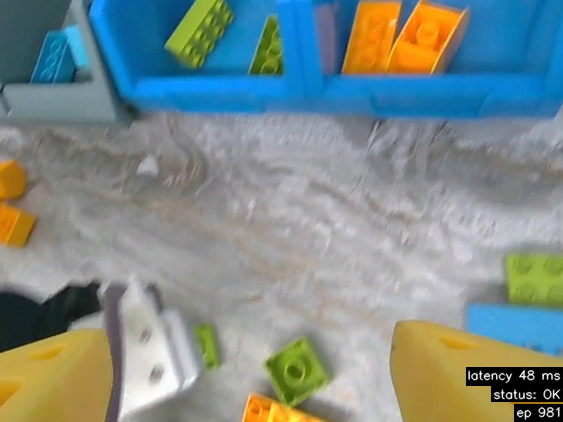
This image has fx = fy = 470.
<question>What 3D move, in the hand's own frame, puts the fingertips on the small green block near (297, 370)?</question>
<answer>Right 3.3 centimeters, down 17.0 centimeters, forward 14.3 centimeters.</answer>
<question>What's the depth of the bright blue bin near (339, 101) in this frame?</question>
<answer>31.2 centimeters.</answer>
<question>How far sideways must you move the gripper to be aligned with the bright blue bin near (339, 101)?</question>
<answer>Right 6.3 centimeters.</answer>
